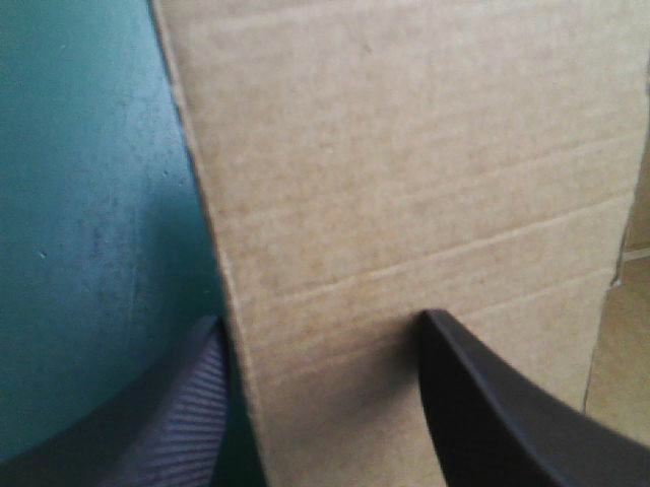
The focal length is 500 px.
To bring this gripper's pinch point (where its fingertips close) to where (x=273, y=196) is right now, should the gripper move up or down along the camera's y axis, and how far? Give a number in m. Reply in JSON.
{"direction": "up", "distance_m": 0.036}

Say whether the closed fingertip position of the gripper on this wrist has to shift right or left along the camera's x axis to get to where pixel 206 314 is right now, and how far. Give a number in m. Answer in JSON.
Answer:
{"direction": "left", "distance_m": 0.065}

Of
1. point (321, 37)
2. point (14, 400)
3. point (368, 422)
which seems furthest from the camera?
point (14, 400)

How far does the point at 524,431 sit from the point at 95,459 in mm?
57

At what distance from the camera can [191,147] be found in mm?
86

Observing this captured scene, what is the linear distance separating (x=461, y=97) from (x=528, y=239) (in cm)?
4.1

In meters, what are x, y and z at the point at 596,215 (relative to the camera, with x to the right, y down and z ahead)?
(0.067, -0.001, 0.123)

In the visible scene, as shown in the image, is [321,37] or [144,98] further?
[144,98]

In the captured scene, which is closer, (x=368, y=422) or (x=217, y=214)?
(x=217, y=214)

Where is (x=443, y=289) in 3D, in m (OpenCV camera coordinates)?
(0.028, 0.017, 0.116)

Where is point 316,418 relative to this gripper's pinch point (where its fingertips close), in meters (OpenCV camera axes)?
(-0.003, 0.016, 0.000)

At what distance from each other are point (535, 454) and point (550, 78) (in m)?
0.073

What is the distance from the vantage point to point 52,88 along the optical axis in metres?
0.284

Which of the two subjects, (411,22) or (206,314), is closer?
(411,22)

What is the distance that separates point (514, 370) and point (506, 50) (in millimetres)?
60

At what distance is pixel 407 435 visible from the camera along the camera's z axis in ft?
0.438

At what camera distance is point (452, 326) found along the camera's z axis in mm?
107

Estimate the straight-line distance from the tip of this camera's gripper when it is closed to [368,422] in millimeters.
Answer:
23

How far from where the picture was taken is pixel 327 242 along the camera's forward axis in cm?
10.2

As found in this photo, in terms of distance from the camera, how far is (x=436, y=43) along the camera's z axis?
92 millimetres

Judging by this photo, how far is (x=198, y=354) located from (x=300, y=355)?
2.5 centimetres

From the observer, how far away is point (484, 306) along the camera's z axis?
12.3 centimetres

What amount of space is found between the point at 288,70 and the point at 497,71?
1.65 inches

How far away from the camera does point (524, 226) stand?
0.383ft

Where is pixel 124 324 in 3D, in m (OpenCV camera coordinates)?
(-0.104, 0.056, 0.268)

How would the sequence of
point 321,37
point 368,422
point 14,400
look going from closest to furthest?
point 321,37 → point 368,422 → point 14,400

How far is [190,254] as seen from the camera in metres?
0.287
